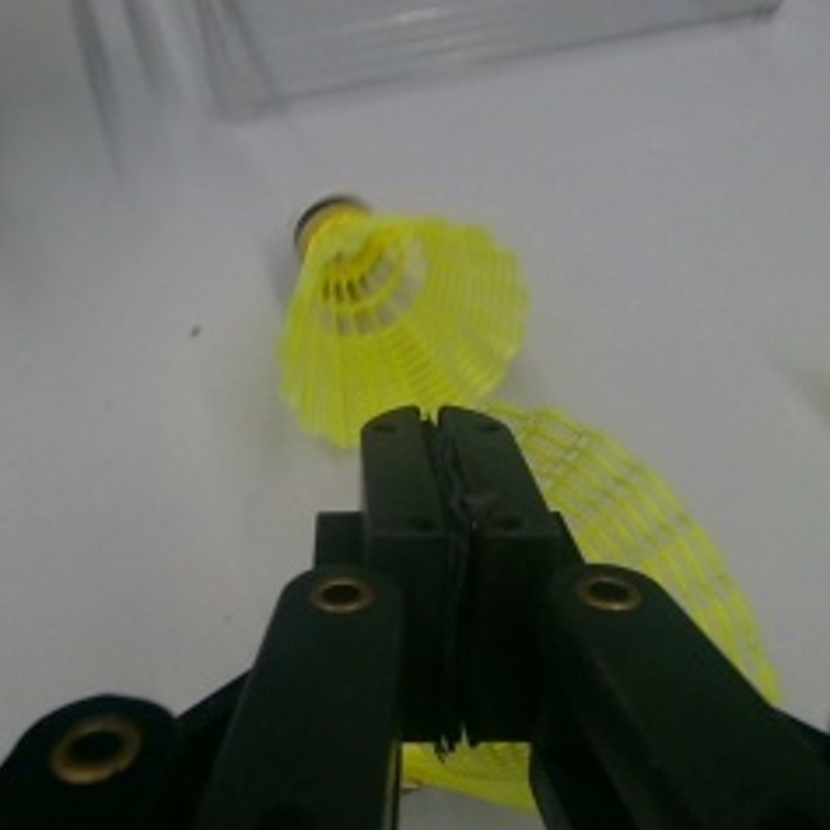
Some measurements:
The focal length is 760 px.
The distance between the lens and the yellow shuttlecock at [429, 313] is 219 mm.
